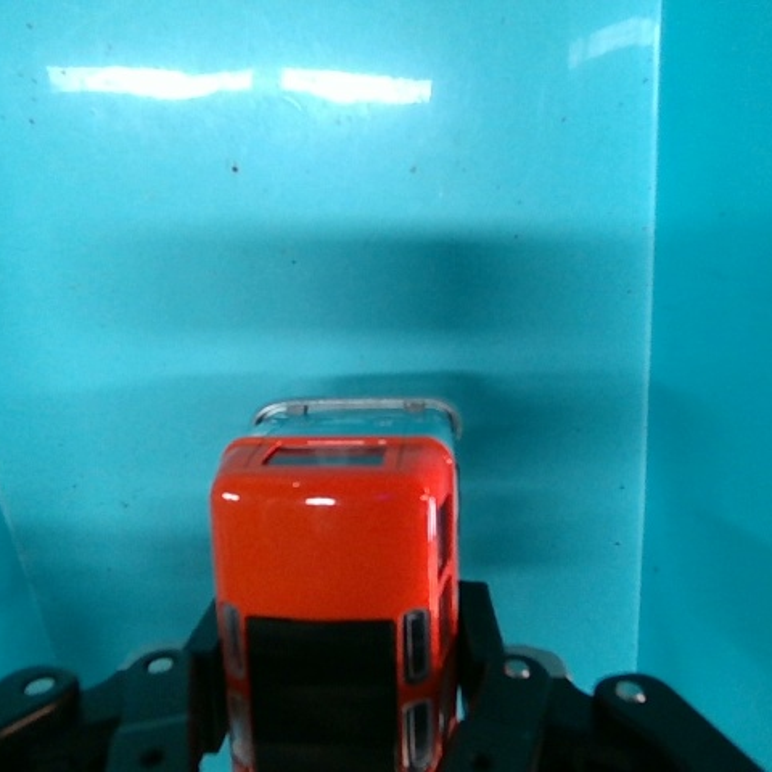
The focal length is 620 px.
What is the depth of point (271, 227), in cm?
18.3
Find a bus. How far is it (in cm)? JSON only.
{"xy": [335, 499], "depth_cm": 10.6}
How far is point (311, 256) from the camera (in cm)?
18.7
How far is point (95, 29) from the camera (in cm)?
16.5
